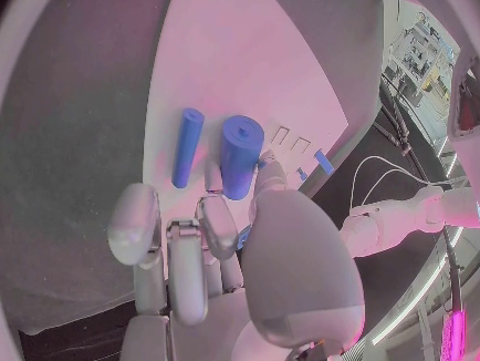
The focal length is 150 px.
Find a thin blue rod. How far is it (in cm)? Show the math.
Pixel: (187, 147)
Endpoints: (179, 188), (194, 110)
Apparent span = √((194 − 179)² + (188 − 110)²) = 79 px
Physical span ≈ 5.3 cm
Distance = focal length × physical span ÷ apparent span = 150 × 5.3 ÷ 79 = 10.1 cm
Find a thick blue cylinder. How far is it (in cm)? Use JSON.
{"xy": [240, 154], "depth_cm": 10.4}
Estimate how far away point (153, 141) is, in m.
0.09
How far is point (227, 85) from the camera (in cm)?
9.1
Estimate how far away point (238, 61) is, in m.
0.08
